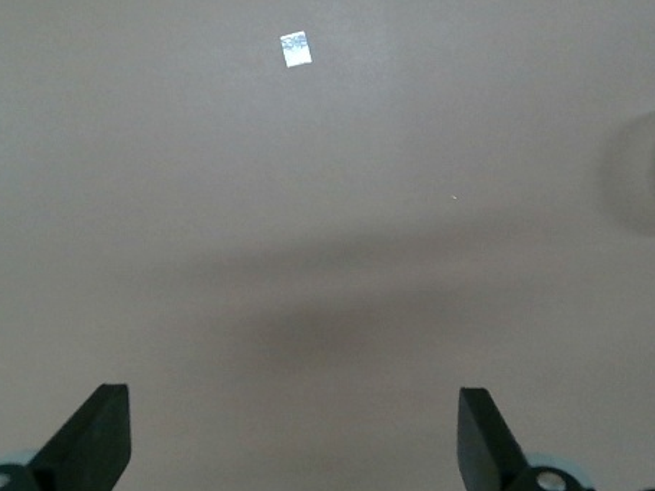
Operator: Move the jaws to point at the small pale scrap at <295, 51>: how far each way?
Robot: 2.4cm left; 15.9cm up
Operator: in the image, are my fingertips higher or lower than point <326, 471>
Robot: higher
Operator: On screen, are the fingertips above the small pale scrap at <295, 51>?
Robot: no
